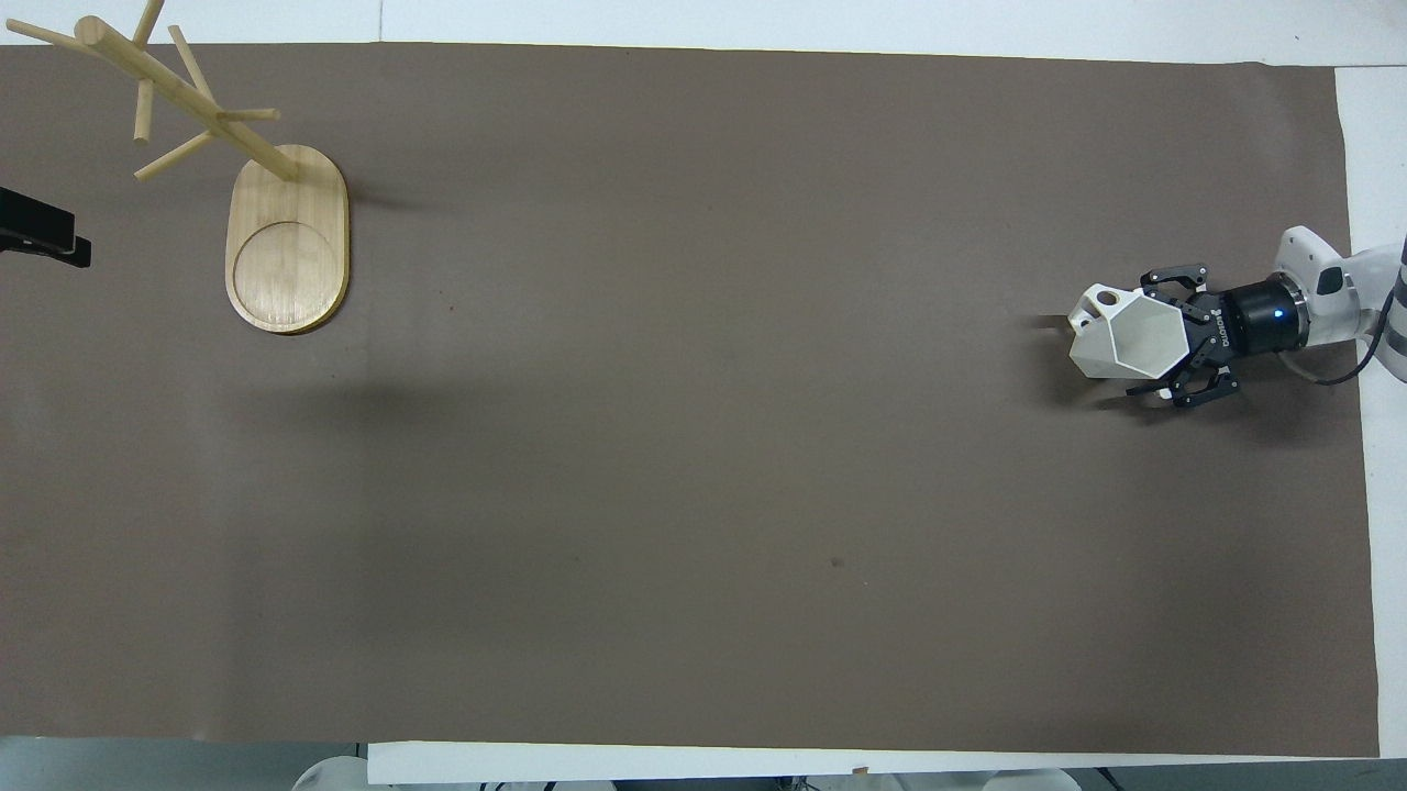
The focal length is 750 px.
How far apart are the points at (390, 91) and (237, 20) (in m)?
0.209
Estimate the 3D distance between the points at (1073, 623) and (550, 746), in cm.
59.5
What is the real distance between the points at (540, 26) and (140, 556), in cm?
75.7
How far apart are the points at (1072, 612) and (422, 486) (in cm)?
74.3
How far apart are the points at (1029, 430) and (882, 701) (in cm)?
34.5
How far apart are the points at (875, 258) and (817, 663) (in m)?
0.464
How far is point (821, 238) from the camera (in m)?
0.869
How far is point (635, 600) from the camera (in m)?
0.836
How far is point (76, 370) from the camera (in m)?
0.852
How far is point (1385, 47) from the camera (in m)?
0.891
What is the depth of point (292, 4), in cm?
89.5
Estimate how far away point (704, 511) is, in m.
0.845
